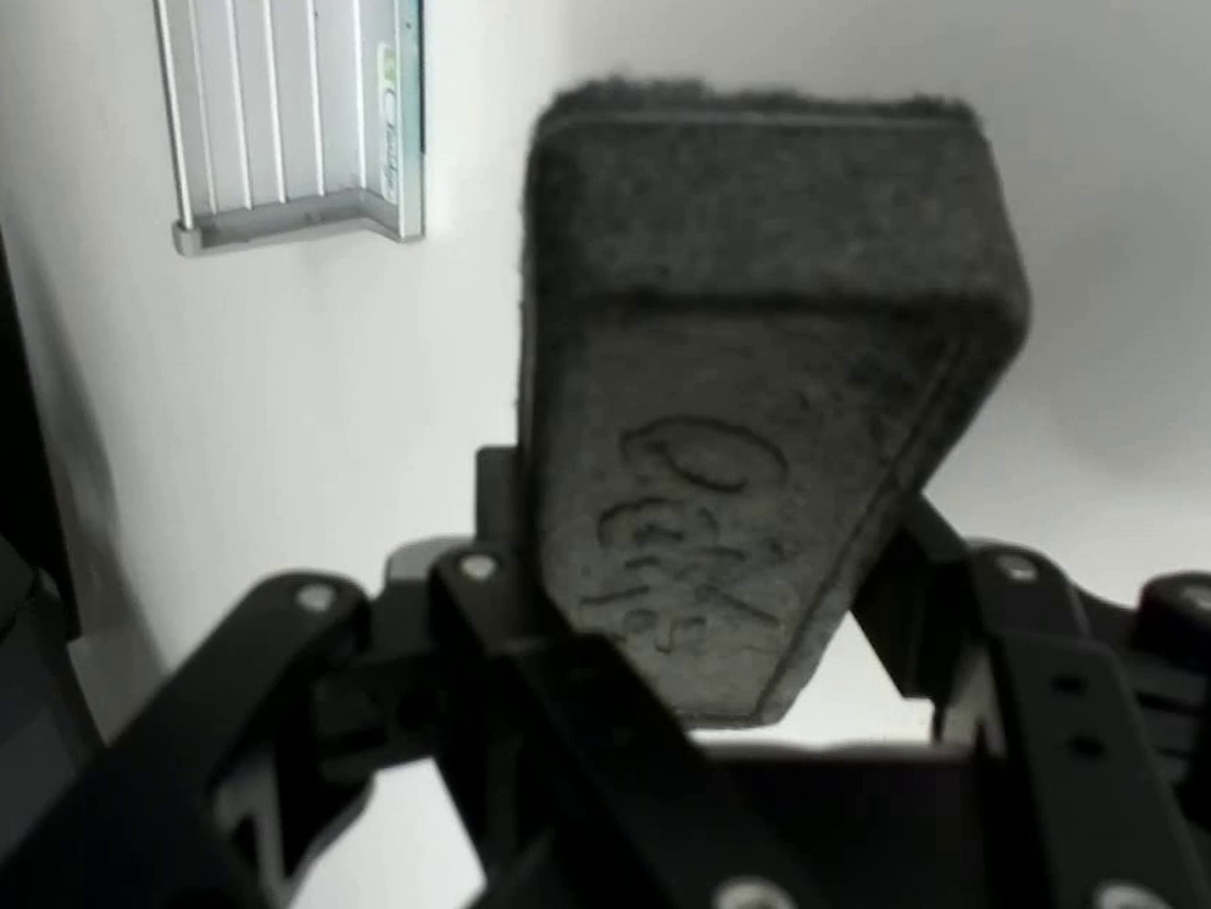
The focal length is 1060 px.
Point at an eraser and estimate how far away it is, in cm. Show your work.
Pixel: (770, 210)
Opposite edges: (519, 401), (976, 410)
Span in the image = sqrt((976 - 519)^2 + (410 - 401)^2) = 457 px
Physical span: about 4.7 cm
Depth = focal length * physical span / span in the image = 1060 * 4.7 / 457 = 10.9 cm
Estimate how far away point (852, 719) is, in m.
0.24
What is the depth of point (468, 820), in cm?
11.6
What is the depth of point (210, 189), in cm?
33.2
